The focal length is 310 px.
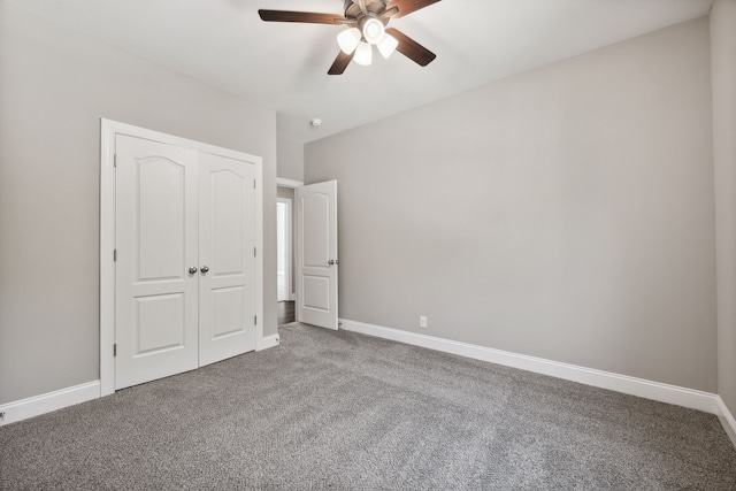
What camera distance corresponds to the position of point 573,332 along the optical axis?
2.72m

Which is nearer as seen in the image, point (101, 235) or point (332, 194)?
point (101, 235)

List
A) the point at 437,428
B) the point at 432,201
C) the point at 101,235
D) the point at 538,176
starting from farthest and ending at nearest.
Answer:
the point at 432,201 → the point at 538,176 → the point at 101,235 → the point at 437,428

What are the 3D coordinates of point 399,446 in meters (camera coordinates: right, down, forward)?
(0.18, 1.17, 1.82)

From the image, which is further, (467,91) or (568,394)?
(467,91)

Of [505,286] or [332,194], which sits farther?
[332,194]

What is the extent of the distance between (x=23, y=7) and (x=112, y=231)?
62.6 inches

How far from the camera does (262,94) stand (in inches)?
133

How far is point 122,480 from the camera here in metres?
1.56

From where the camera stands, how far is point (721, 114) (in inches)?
80.6

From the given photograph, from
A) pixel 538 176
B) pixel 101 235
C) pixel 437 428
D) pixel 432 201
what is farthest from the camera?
pixel 432 201

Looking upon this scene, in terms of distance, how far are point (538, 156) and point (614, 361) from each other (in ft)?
6.06

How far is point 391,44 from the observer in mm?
2025

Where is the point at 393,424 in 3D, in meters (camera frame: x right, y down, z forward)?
(0.17, 1.17, 2.04)

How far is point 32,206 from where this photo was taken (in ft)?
7.15

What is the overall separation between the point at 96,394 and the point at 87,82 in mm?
2417

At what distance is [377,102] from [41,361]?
3.70m

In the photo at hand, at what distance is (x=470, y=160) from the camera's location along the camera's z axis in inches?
130

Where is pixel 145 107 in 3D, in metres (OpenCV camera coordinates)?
(-1.94, -1.20, 2.72)

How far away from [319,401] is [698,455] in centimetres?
230

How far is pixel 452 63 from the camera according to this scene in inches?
111

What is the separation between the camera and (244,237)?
11.1 ft

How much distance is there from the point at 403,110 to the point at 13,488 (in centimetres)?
420
